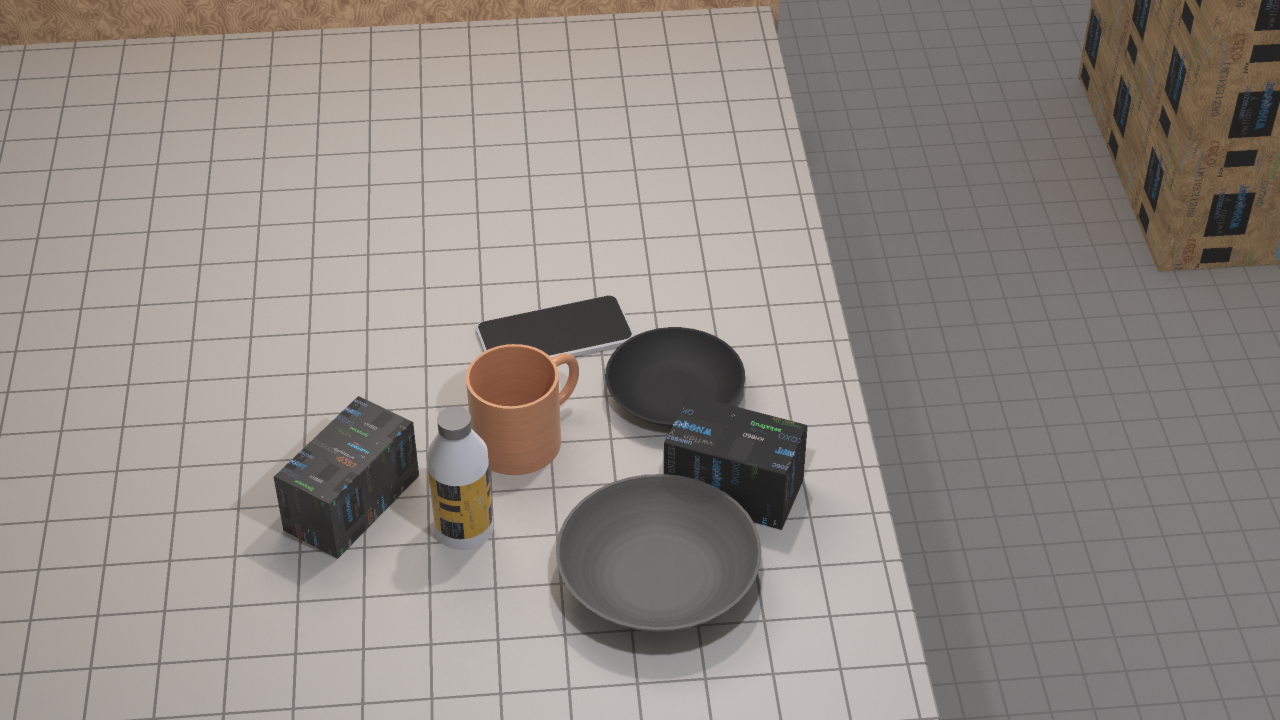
> What's the camera's distance to the mug seen at (523, 426)?
[A] 0.93 m
[B] 1.92 m
B
> Which is closest to the camera between the phone seen at (561, 328) and the spot at (1017, 663)?
[A] the spot at (1017, 663)
[B] the phone seen at (561, 328)
B
> what is distance of the bottle seen at (459, 482) to the camera
[A] 1.83 m
[B] 0.85 m
A
> What's farther from the viewpoint: the spot at (1107, 7) or the box seen at (739, 456)?
[A] the box seen at (739, 456)
[B] the spot at (1107, 7)
B
> I'd like the distance from the camera to the spot at (851, 309).
[A] 1.48 m
[B] 3.30 m
[C] 2.21 m
B
> How much distance separates the camera from the spot at (414, 351)?
[A] 5.49 m
[B] 2.09 m
[C] 8.90 m
[D] 3.39 m
B
